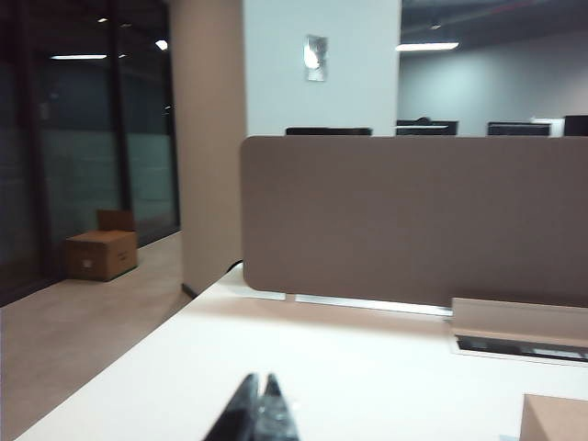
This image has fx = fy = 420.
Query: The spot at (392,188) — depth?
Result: 0.77 metres
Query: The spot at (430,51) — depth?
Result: 5.17 metres
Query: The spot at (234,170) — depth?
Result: 2.10 metres
